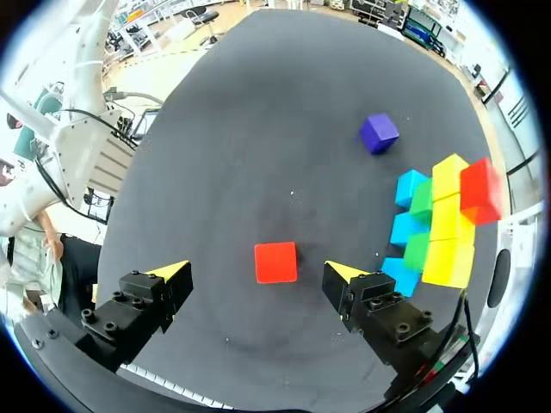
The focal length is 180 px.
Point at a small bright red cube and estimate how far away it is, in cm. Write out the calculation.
Pixel: (274, 258)
Edge pixels: (256, 264), (296, 261)
Span in pixels = sqrt((296 - 256)^2 + (264 - 261)^2) = 40 px
Real span ≈ 2.9 cm
Depth = focal length * real span / span in pixels = 180 * 2.9 / 40 = 13.1 cm
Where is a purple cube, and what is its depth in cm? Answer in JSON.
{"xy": [380, 133], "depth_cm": 14.3}
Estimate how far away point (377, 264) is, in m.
0.14
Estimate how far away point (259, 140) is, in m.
0.18
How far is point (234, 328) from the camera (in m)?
0.14
